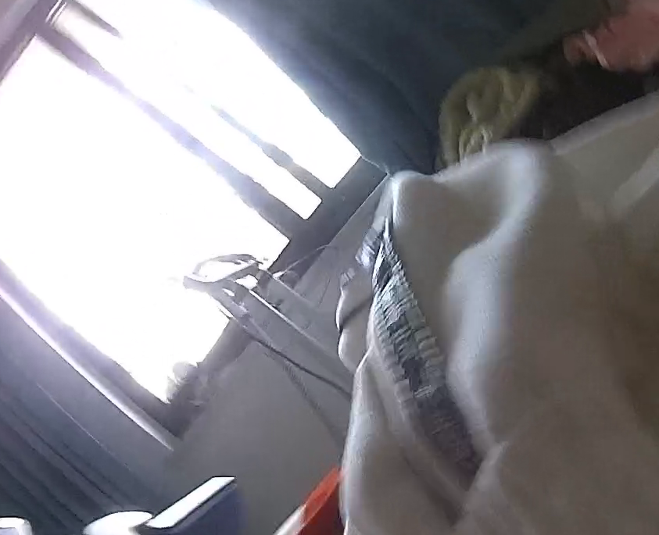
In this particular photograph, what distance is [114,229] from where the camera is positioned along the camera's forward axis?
73.21 inches

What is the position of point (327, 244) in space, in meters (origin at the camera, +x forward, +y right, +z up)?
(1.666, -0.005, 0.065)

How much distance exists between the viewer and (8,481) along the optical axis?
166.5 centimetres

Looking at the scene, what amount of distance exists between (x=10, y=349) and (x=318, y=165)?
1.17 m

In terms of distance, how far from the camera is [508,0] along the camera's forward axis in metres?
1.50

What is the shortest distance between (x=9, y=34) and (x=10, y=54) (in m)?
0.08

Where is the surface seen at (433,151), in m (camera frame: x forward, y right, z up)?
(1.489, 0.264, 0.306)

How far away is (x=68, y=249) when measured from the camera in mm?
1873

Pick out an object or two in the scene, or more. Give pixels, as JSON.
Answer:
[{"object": "white garment", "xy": [634, 312]}]

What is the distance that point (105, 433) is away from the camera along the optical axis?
1.70 m

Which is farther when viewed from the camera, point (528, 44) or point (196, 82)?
point (196, 82)

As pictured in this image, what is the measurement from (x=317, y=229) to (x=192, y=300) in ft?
1.54

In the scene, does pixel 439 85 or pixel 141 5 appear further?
pixel 141 5

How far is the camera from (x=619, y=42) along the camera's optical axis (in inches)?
41.42

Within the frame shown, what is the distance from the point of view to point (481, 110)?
1295mm

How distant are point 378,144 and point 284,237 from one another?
0.45 m

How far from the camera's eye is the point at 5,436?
165.7cm
